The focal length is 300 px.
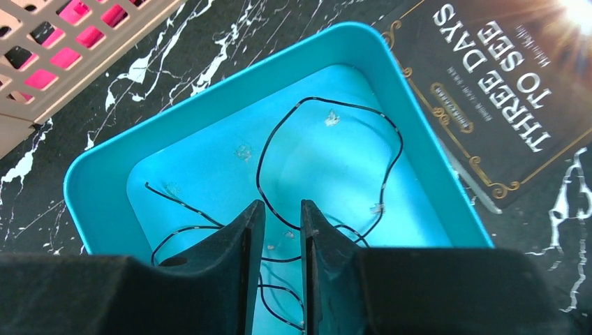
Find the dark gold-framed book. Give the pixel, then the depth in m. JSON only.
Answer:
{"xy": [502, 91], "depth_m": 0.195}

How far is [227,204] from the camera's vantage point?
0.206 metres

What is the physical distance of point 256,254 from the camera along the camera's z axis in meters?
0.128

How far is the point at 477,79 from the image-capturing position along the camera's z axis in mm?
195

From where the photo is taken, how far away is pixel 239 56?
0.213 m

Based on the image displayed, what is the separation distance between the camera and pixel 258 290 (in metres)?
0.202

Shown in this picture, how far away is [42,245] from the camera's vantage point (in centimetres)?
21.1

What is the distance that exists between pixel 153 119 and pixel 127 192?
8.2 centimetres

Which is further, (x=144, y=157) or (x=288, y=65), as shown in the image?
(x=144, y=157)

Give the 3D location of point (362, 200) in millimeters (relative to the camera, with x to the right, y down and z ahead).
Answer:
(44, 20, 202)

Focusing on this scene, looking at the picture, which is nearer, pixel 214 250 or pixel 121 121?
pixel 214 250

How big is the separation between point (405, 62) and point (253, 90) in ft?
0.325

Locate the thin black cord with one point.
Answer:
[329,101]

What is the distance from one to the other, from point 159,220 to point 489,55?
0.804 ft

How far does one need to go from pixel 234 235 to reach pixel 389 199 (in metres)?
0.134

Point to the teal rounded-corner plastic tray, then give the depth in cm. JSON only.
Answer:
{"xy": [98, 188], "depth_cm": 17.4}

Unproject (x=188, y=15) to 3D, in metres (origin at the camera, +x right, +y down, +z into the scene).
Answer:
(-0.077, -0.112, 0.216)

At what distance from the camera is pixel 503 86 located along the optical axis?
195 mm

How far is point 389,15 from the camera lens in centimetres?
19.0
